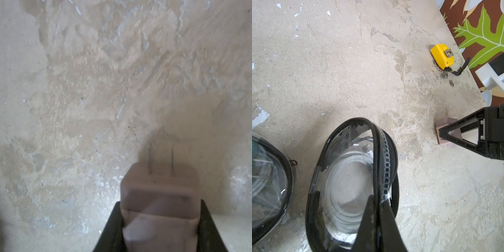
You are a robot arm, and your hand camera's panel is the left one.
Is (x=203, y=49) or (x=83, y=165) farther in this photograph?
(x=83, y=165)

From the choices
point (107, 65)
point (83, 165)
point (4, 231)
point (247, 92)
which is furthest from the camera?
point (4, 231)

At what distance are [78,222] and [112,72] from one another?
4.51 inches

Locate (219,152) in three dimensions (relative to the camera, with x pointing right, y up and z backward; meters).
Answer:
(0.056, -0.015, -0.081)

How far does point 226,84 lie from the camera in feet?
0.243

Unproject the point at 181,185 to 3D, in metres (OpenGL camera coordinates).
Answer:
(0.027, -0.027, -0.071)

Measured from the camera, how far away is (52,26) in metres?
0.111

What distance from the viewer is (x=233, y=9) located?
67mm

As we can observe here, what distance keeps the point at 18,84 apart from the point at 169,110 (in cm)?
11.4

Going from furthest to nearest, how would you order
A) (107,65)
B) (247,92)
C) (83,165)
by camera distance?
(83,165)
(107,65)
(247,92)

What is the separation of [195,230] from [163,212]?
1.7cm

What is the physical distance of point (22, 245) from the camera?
0.167m

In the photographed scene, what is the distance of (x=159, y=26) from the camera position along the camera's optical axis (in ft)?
0.272

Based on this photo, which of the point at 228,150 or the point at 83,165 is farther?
the point at 83,165

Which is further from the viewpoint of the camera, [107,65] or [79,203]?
[79,203]

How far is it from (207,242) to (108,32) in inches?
4.54

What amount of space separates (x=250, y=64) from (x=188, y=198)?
7.2 cm

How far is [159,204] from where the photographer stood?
0.073 m

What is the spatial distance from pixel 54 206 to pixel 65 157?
0.044 meters

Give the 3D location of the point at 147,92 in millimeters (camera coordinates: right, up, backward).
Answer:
(14, 20, -93)

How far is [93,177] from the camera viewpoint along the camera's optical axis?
4.74 inches

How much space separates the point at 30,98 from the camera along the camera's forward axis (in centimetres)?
12.9

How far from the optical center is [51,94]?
121 mm
